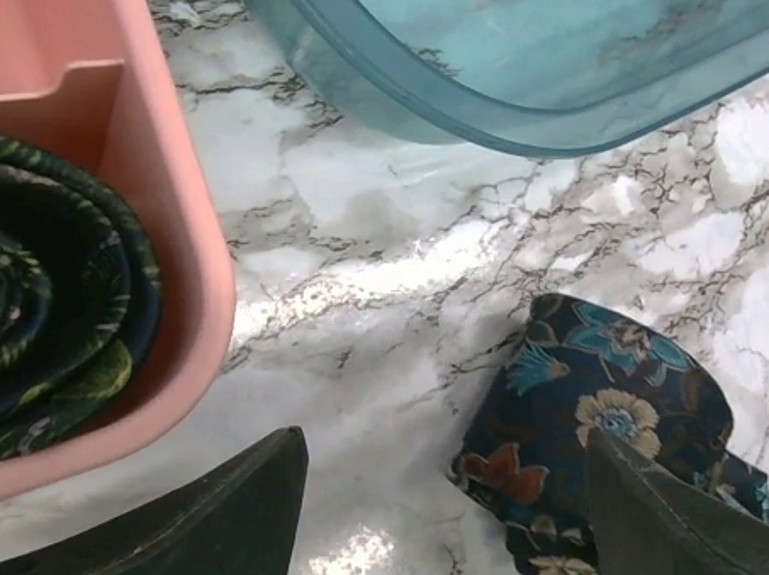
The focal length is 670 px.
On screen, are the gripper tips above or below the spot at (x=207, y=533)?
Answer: above
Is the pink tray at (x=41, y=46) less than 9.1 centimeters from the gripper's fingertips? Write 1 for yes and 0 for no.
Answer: 0
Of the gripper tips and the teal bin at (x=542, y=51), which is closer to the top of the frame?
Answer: the teal bin at (x=542, y=51)
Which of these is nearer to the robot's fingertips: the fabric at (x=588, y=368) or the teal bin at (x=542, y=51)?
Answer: the fabric
